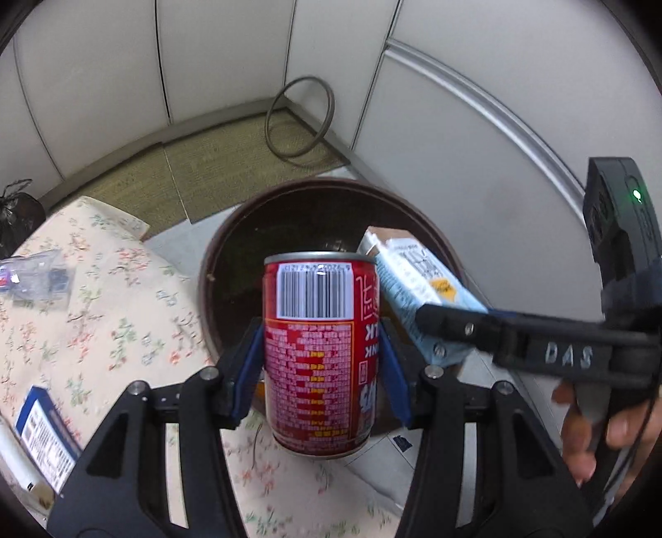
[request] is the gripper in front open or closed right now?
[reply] It's partly open, with its jaws closed around an object.
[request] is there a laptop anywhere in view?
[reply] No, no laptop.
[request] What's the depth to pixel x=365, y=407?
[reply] ~8.9 centimetres
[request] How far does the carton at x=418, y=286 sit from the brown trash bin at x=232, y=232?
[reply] ~16.4 centimetres
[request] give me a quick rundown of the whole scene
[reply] A black gripper with blue pads holds a red can in front of a dark brown round bin, and a second gripper marked DAS on the right holds a light blue and white carton by the bin. A floral-patterned cloth covers the surface on the left, with a few packaged items on it. Pale panelled walls and a ring-shaped loop are in the background.
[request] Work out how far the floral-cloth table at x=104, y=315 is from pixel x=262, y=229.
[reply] ~19.7 centimetres
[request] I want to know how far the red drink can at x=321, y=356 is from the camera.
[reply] ~8.6 centimetres
